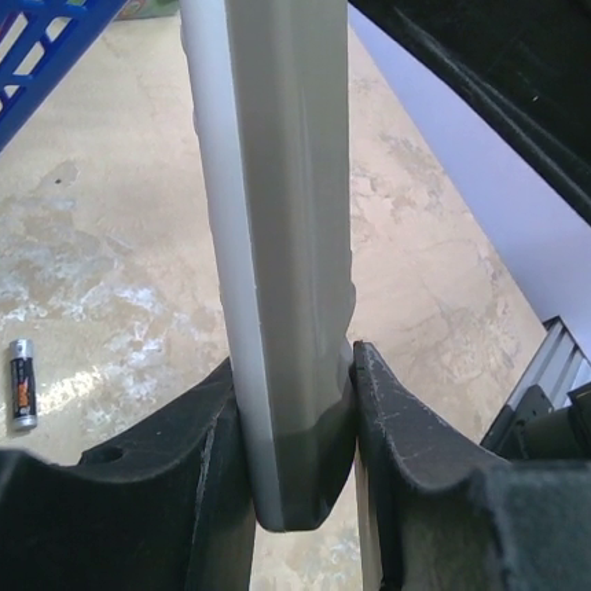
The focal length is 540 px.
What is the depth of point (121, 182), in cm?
35.3
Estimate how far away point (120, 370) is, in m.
0.29
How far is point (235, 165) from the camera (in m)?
0.07
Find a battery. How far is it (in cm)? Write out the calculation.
Pixel: (24, 413)
Edges: (22, 339), (24, 430)
Apparent size = √((24 − 22)² + (430 − 339)²) = 91 px
Real size ≈ 4.3 cm
Depth = focal length × real size / apparent size = 540 × 4.3 / 91 = 25.5 cm
